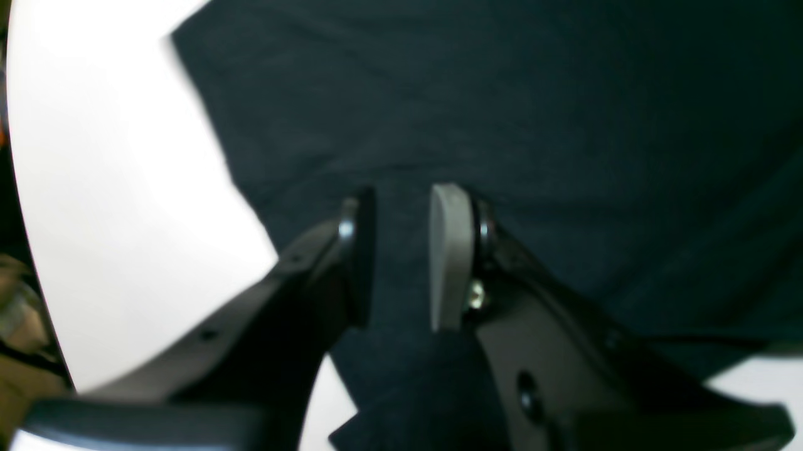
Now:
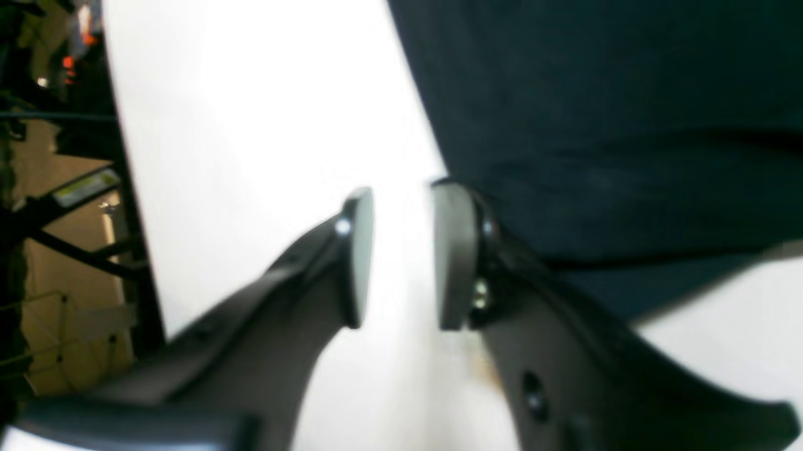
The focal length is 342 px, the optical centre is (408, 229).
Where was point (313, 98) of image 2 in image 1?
[214, 246]
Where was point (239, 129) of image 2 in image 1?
[149, 269]
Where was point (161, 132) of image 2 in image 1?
[71, 268]
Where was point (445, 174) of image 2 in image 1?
hidden
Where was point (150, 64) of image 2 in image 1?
[53, 202]
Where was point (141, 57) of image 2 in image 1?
[43, 195]
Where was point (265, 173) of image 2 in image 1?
[178, 310]
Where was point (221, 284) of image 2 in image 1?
hidden
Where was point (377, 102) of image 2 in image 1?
[268, 253]
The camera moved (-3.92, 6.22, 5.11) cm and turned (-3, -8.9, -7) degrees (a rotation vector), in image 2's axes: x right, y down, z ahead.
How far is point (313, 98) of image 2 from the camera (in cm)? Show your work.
Match in image 1: (214, 246)
Lens distortion: small
Without the rotation = (214, 246) rotated by (3, 8.9, 7) degrees = (279, 209)
Disparity in y = 209 − 98 = 111 px
Pixels from centre = 209 − 229 = -20 px
Depth = (focal length × move down − pixels from centre × move ahead) ÷ disparity = (342 × 6.22 − (-20) × 5.11) ÷ 111 = (2127.24 − (-102.2)) ÷ 111 = 2229.44 ÷ 111 = 20.1 cm
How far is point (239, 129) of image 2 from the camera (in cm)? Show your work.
Match in image 1: (149, 269)
Lens distortion: small
Without the rotation = (149, 269) rotated by (3, 8.9, 7) degrees = (223, 222)
Disparity in y = 222 − 129 = 93 px
Pixels from centre = 222 − 229 = -7 px
Depth = (focal length × move down − pixels from centre × move ahead) ÷ disparity = (342 × 6.22 − (-7) × 5.11) ÷ 93 = (2127.24 − (-35.77)) ÷ 93 = 2163.01 ÷ 93 = 23.3 cm
